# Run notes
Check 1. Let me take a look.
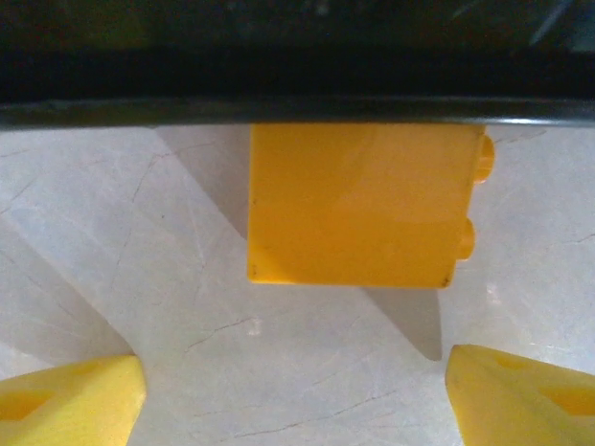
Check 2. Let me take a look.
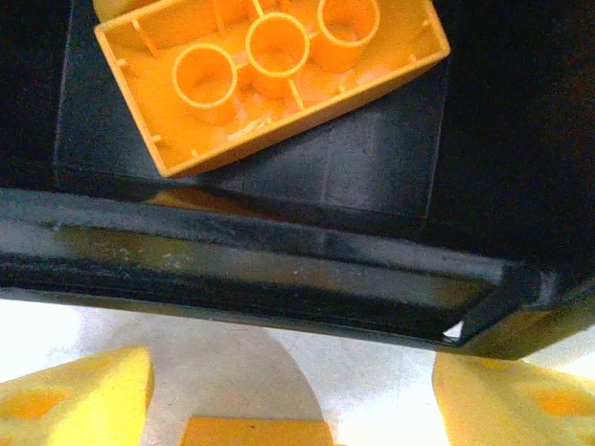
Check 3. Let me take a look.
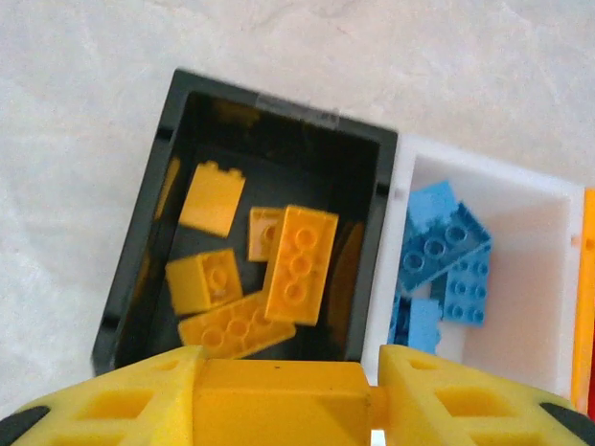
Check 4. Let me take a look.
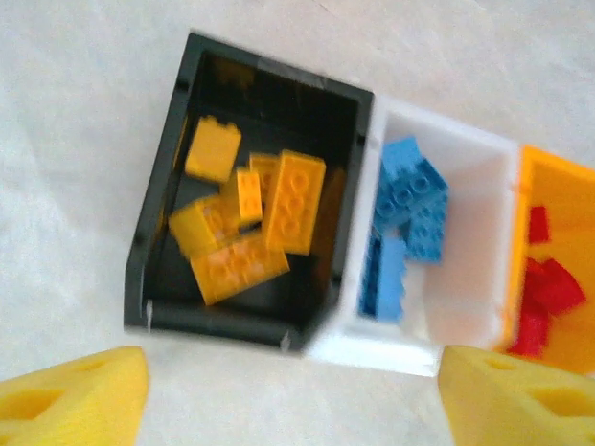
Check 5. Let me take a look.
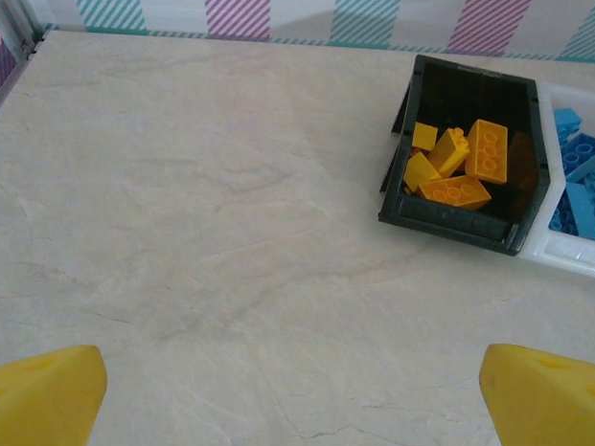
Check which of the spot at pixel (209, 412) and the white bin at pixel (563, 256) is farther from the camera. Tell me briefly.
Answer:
the white bin at pixel (563, 256)
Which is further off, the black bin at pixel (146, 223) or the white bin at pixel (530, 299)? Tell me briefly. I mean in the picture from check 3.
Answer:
It would be the white bin.
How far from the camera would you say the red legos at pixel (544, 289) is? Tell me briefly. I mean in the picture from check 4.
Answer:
Its depth is about 31.4 cm.
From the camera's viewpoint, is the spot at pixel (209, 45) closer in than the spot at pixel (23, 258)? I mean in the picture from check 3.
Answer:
no
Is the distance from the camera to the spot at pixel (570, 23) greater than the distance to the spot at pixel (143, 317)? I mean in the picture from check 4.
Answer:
yes
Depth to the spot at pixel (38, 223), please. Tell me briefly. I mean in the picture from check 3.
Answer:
Roughly 22.9 cm from the viewpoint.
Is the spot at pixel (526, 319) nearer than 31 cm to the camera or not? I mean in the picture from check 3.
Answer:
yes
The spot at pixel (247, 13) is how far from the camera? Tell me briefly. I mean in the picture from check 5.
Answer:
I'd estimate 51.0 cm.
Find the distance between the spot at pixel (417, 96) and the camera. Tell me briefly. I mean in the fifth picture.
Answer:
It's about 34.7 cm away.
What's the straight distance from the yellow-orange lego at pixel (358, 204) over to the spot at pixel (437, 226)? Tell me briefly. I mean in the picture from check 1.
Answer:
1.5 cm or so.
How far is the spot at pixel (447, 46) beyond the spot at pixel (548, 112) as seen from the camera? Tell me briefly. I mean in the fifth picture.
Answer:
I'd say 20.6 cm.
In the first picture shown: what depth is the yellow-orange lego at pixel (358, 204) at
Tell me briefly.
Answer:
Looks like 6.4 cm.
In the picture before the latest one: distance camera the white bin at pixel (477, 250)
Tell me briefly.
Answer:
The camera is 27.9 cm from the white bin at pixel (477, 250).
